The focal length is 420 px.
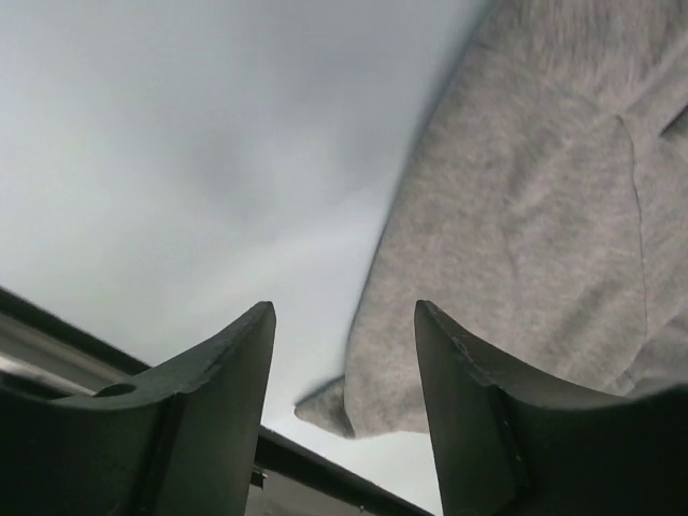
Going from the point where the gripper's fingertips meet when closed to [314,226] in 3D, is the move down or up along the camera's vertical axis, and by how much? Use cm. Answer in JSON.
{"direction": "up", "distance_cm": 3.1}

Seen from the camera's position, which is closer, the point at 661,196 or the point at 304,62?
the point at 304,62

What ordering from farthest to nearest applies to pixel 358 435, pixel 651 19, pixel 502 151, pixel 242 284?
pixel 358 435
pixel 242 284
pixel 502 151
pixel 651 19

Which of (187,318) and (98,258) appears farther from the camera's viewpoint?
(187,318)

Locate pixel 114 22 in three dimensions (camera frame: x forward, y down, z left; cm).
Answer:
(12.0, -6.8, 6.6)

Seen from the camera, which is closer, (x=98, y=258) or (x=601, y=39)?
(x=601, y=39)

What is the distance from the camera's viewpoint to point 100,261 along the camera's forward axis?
176 millimetres

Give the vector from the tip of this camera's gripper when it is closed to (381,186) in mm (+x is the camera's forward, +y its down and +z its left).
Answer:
(17, -46, -17)

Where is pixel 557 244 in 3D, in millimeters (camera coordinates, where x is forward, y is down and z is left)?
(192, -6, -100)

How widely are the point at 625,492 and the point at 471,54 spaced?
0.13m

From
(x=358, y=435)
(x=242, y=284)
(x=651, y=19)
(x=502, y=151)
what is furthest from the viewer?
(x=358, y=435)

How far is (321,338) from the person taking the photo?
0.23 metres

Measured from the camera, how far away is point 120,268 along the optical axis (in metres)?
0.18

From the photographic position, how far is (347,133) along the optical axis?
150 mm

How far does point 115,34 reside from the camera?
122 millimetres

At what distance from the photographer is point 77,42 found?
0.12 m

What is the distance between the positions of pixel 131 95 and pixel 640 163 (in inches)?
7.48

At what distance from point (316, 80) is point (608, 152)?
11.5 cm

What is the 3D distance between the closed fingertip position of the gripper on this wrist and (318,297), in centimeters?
5.6

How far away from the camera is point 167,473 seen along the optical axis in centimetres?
6.3

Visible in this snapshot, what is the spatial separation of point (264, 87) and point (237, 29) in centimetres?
1.8

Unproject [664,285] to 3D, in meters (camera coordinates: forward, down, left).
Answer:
(0.220, 0.015, -0.174)

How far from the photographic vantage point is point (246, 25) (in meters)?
0.12

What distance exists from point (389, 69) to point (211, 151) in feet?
0.22

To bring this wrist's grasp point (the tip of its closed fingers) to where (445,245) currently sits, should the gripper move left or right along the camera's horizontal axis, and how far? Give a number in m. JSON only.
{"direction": "right", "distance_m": 0.049}

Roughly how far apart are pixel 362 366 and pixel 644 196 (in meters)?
0.16

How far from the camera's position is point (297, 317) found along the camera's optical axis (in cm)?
21.2
